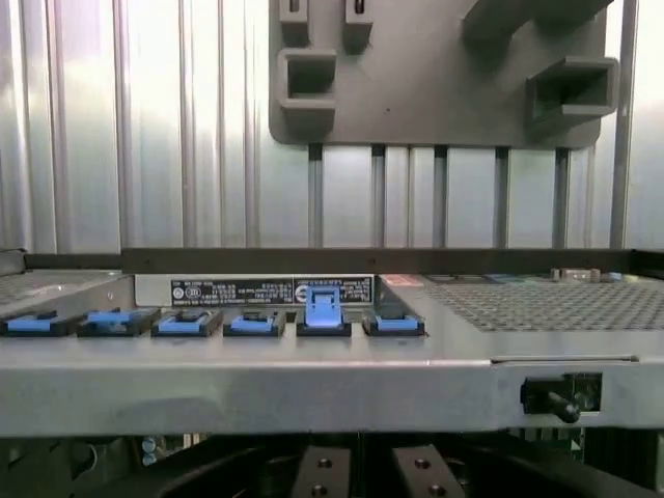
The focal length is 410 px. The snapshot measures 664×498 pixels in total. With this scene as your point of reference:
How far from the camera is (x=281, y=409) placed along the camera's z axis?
92 millimetres

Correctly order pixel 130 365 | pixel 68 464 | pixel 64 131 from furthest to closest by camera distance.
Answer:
pixel 64 131, pixel 68 464, pixel 130 365

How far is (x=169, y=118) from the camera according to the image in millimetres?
249

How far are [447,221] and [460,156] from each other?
4.2 cm

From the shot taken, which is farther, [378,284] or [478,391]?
[378,284]

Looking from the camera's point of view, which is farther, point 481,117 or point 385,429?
point 481,117

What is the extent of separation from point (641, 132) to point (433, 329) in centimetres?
24.3

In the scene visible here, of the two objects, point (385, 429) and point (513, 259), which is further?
point (513, 259)

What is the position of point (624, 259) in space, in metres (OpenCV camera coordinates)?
(0.181, 0.004, 0.250)

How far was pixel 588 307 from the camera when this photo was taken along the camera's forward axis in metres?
0.153

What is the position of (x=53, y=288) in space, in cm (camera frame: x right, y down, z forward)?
(-13.2, 1.7, 19.2)

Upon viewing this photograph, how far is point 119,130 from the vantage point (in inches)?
9.78

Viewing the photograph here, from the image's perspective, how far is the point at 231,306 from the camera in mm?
244

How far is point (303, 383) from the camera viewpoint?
92 mm

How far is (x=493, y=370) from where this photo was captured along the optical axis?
0.094 metres

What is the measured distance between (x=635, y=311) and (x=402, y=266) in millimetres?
121

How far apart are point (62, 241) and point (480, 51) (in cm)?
28.3

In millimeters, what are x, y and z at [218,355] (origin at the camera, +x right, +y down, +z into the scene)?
(-27, 24, 98)

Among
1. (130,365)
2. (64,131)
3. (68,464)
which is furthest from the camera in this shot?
(64,131)

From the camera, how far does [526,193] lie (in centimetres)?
26.2

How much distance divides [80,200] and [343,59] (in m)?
0.183

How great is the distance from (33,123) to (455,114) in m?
0.258

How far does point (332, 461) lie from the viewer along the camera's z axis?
8.5cm
